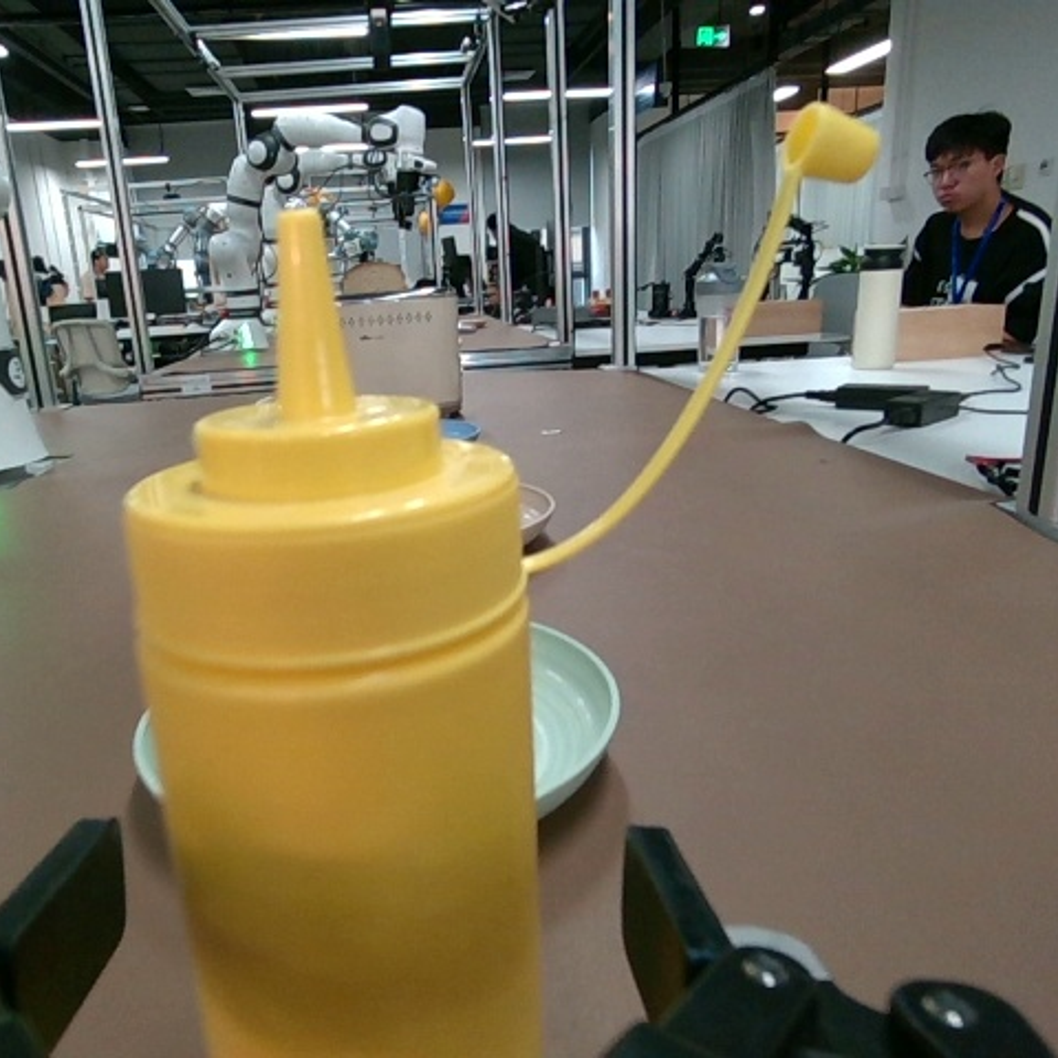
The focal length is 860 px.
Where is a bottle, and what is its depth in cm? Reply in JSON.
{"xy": [331, 574], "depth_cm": 11.1}
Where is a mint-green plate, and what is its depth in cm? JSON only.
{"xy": [571, 684], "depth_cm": 38.4}
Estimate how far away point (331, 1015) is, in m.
0.134
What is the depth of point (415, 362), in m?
1.203
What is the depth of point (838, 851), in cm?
28.8
